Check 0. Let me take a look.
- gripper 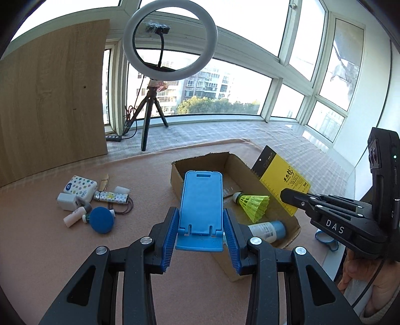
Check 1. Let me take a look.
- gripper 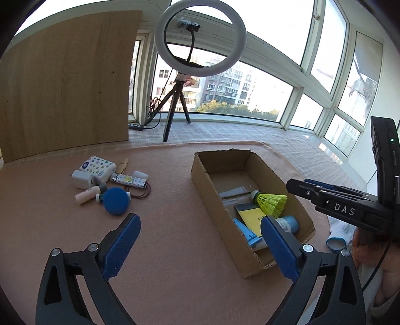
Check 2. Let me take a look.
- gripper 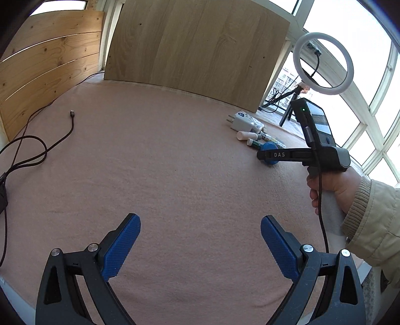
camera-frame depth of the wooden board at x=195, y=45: 35.3 cm.
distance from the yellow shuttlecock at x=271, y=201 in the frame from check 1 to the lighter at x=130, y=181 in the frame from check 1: 28.6 cm.
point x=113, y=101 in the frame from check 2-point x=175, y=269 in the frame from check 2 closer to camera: Point x=175, y=269 in the frame from check 2.
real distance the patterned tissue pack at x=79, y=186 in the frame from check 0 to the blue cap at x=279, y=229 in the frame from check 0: 42.3 cm.
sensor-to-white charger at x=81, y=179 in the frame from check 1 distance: 23.5 cm.
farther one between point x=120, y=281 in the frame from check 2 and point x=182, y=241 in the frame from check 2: Point x=182, y=241 in the frame from check 2.
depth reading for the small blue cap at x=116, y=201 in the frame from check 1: 23.5 cm.
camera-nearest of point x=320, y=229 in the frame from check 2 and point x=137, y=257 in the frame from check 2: Point x=137, y=257 in the frame from check 2.
